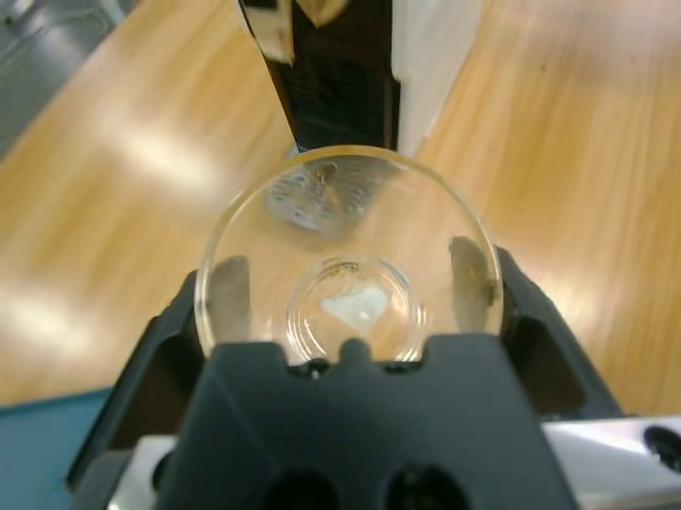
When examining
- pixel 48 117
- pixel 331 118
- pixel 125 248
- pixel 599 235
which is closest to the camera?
pixel 331 118

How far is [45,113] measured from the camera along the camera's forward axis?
0.354 m

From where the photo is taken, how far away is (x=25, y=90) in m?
1.533

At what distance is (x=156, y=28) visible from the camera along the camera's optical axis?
1.241 feet

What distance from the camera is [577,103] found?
289 millimetres

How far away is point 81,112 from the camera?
34.8 cm

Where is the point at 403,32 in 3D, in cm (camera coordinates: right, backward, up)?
(2.7, -15.1, 11.7)

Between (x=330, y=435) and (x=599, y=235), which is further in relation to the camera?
(x=599, y=235)

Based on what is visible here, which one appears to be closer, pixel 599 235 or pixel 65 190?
pixel 599 235

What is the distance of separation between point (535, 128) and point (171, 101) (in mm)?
368

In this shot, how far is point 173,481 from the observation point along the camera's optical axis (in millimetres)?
41

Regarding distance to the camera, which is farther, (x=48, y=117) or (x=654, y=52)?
(x=48, y=117)

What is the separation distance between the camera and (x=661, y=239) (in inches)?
9.61

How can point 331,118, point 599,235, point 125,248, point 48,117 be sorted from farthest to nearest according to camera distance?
point 48,117 → point 125,248 → point 599,235 → point 331,118

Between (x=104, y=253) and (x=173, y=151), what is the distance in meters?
0.119

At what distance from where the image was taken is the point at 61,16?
1696 mm

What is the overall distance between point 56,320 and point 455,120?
40.3cm

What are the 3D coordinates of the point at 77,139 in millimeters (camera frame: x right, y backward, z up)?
(-292, -336, 147)

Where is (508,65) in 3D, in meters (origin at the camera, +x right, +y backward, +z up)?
(0.159, -0.310, 0.208)

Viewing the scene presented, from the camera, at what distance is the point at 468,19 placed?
253 millimetres

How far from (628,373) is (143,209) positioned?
1.381ft

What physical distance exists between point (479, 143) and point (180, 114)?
303 millimetres

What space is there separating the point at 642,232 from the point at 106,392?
1.444 feet
